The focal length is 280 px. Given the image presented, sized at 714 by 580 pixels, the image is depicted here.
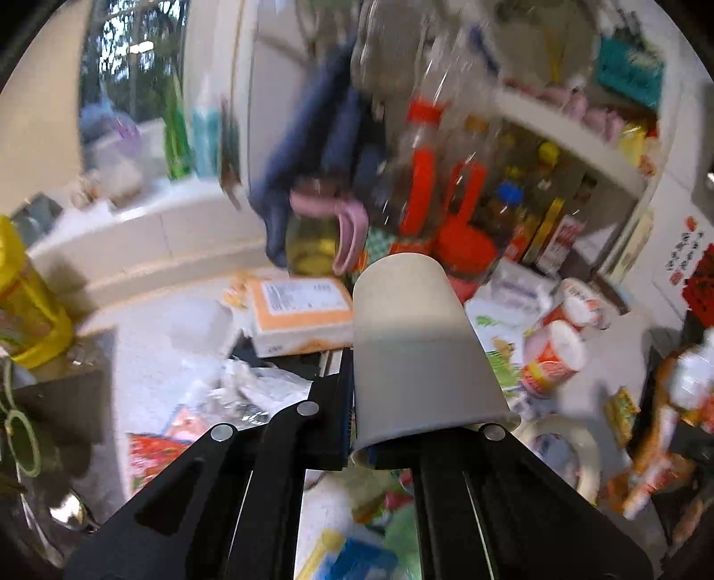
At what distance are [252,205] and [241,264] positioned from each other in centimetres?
9.1

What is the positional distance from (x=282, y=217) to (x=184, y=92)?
0.776 ft

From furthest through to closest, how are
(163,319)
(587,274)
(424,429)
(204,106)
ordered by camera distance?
(587,274), (163,319), (204,106), (424,429)

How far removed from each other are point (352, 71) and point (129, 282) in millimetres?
392

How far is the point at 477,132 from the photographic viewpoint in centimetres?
30.0

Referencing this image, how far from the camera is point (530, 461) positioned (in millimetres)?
54

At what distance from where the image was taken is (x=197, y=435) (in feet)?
0.683

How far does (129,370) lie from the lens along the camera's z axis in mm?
233

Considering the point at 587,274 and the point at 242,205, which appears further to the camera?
the point at 587,274

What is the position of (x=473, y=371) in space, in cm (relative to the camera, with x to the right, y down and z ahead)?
(4.1, 2.9, 8.9)

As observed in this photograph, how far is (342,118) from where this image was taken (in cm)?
27.7

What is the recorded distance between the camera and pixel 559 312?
0.328 meters

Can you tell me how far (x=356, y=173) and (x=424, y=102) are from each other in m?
0.124

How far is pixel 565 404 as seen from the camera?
289mm

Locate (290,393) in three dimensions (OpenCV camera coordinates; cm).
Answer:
(-5.9, 9.0, 22.3)

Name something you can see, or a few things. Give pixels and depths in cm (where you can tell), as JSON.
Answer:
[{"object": "orange-and-white packet", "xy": [299, 312], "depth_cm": 26.8}, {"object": "white countertop", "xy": [147, 338], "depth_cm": 26.9}, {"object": "grey paper cup", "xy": [414, 348]}, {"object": "yellow bottle", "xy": [26, 299]}]

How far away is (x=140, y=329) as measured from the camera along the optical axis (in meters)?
0.275

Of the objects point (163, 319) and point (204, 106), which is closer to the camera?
point (204, 106)
